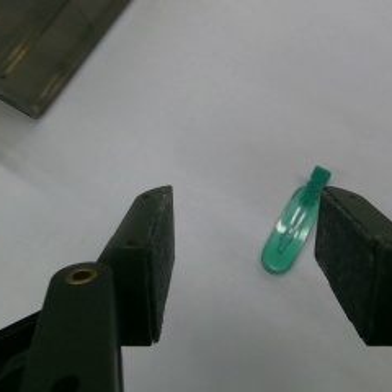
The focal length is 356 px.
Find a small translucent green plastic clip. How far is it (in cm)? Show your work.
Position in the image: (289, 237)
Edge pixels: (269, 272), (325, 169)
Apparent size = √((325 − 269)² + (272 − 169)²) = 117 px
Real size ≈ 5.7 cm
Distance = focal length × real size / apparent size = 356 × 5.7 / 117 = 17.3 cm
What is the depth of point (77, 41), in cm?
20.8
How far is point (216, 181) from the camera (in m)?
0.182
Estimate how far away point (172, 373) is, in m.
0.158
